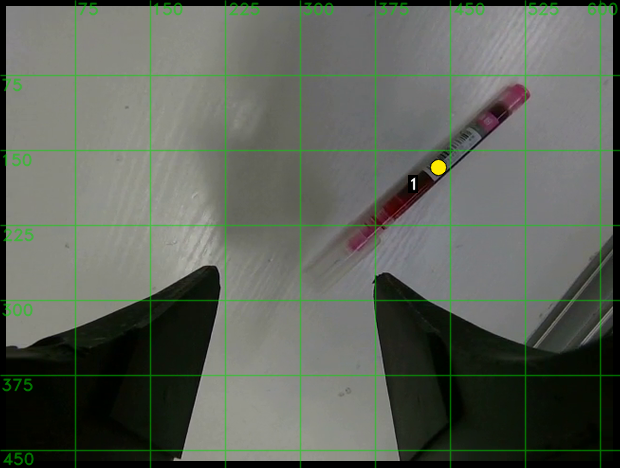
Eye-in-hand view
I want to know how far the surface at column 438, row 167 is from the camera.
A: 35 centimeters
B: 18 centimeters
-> B: 18 centimeters
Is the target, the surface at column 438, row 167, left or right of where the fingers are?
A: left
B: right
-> B: right
